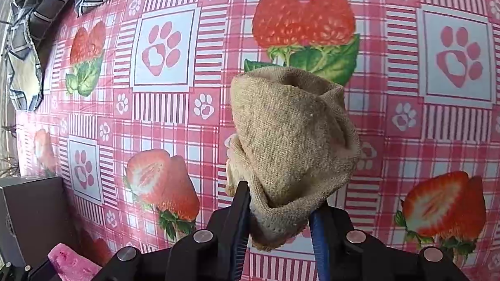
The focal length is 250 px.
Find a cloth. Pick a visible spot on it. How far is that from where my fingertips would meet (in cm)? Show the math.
Where the fingertips would meet: pixel (282, 192), depth: about 12.9 cm
Cloth: pixel (290, 138), depth: about 9.2 cm
Forward = object depth - fingertip depth = 9.2 - 12.9 = -3.7 cm
Right of the fingertips: about 0.3 cm
Down from the fingertips: about -3.1 cm
Straight-line distance = sqrt(forward^2 + right^2 + down^2) = sqrt((-3.7)^2 + 0.3^2 + (-3.1)^2) = 4.8 cm
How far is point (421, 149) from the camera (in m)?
0.16
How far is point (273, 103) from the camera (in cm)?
9.6
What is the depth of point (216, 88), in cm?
18.9
